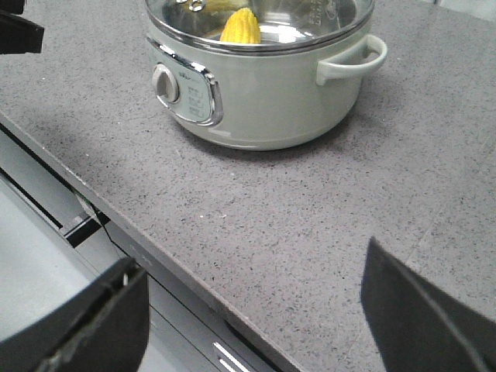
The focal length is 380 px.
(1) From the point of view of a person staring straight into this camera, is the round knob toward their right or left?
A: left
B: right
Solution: B
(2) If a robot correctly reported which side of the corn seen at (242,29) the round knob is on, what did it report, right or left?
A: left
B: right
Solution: A
